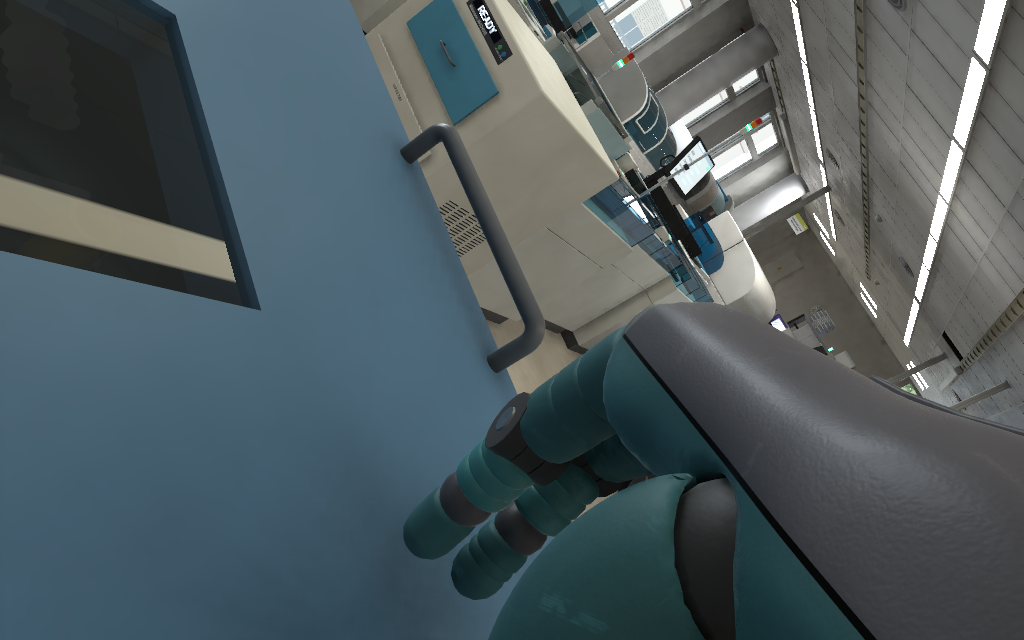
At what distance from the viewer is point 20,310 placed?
13.7 centimetres

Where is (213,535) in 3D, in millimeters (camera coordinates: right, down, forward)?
(-62, 45, 147)

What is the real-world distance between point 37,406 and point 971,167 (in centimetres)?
632.4

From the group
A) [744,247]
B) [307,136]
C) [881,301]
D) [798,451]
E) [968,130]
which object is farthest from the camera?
[881,301]

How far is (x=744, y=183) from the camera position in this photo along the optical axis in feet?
47.030

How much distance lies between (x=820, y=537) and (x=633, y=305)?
4.675m

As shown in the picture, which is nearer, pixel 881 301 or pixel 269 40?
pixel 269 40

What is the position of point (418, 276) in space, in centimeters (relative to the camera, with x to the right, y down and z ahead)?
(-3.9, -1.8, 29.6)

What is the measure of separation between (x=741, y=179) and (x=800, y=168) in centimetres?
109.8

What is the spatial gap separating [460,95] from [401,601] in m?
2.318

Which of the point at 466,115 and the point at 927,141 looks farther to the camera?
the point at 927,141

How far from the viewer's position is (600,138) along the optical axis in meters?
4.333

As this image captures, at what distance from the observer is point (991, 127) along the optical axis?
4.542 meters

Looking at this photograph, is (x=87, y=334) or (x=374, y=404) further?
(x=374, y=404)

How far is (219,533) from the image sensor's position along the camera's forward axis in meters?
0.149

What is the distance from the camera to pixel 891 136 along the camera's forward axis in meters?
6.738

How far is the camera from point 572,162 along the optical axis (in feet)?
8.665

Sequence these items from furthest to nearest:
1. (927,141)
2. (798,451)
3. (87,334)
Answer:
(927,141) > (87,334) > (798,451)

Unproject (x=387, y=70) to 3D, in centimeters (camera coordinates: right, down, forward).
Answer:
(-44.3, -88.8, 251.5)

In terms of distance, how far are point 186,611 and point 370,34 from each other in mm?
2746

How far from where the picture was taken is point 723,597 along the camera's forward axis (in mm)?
75

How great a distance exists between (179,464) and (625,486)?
10.5cm

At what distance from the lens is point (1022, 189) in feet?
15.220
